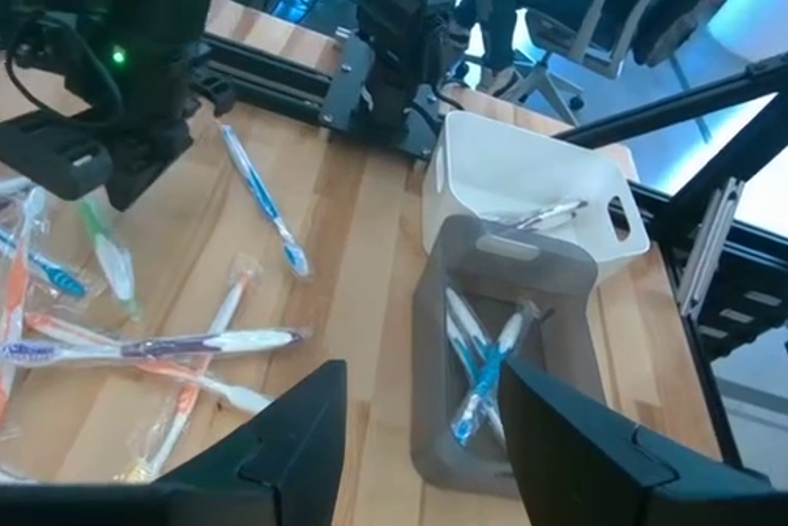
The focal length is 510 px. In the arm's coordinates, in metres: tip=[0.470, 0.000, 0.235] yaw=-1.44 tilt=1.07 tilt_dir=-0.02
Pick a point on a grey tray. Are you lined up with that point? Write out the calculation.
Grey tray: pixel (428, 389)
Where the gripper would land, going straight down: below the picture
Gap right in the picture ≈ 0.077 m
Gap up in the picture ≈ 0.115 m
Picture right, in the arm's axes = (cos(yaw), sin(yaw)) = (cos(-1.44), sin(-1.44)) = (0.130, -0.991)
Picture up, in the arm's axes = (-sin(yaw), cos(yaw)) = (0.991, 0.130)
Move = gap right × picture right + gap up × picture up = 0.077 × (0.130, -0.991) + 0.115 × (0.991, 0.130) = (0.124, -0.061) m
Goal = tip + move = (0.470, 0.000) + (0.124, -0.061) = (0.594, -0.061) m
Length of the move = √(0.124² + (-0.061)²) = 0.138 m
Lined up (within 0.02 m)? 0.138 ≥ 0.02, so no
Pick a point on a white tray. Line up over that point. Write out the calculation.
White tray: pixel (476, 156)
Where the gripper would land, going straight down: below the picture
Gap right in the picture ≈ 0.136 m
Gap up in the picture ≈ 0.375 m
Picture right, in the arm's axes = (cos(yaw), sin(yaw)) = (cos(-1.44), sin(-1.44)) = (0.130, -0.991)
Picture up, in the arm's axes = (-sin(yaw), cos(yaw)) = (0.991, 0.130)
Move = gap right × picture right + gap up × picture up = 0.136 × (0.130, -0.991) + 0.375 × (0.991, 0.130) = (0.389, -0.086) m
Goal = tip + move = (0.470, 0.000) + (0.389, -0.086) = (0.859, -0.086) m
Length of the move = √(0.389² + (-0.086)²) = 0.398 m
Lined up to begin with (within 0.02 m)? 0.398 ≥ 0.02, so no
